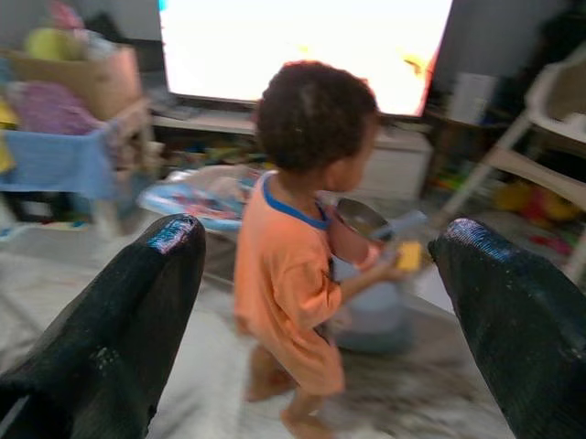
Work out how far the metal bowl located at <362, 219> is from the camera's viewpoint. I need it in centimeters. 64.7 centimeters
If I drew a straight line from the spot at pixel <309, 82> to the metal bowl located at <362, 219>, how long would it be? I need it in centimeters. 26.6 centimeters
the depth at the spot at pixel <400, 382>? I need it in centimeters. 96.4 centimeters
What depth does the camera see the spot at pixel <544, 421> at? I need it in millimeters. 67 millimeters
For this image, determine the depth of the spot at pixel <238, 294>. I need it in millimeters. 654 millimeters
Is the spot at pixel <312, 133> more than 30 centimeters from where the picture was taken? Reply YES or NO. YES
